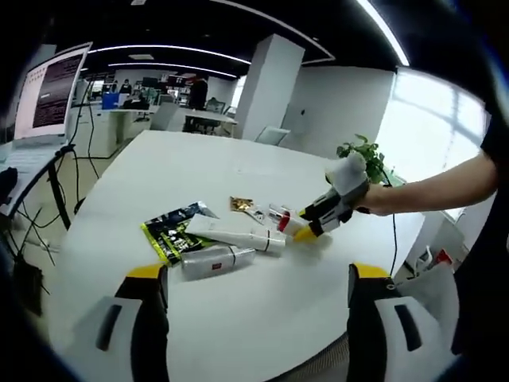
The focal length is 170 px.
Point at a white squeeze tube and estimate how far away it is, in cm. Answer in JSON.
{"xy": [257, 236], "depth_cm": 30.5}
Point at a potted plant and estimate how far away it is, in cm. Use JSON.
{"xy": [368, 149], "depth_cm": 95.7}
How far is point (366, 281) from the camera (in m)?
0.07
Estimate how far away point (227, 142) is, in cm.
101.6
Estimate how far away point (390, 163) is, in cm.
191.6
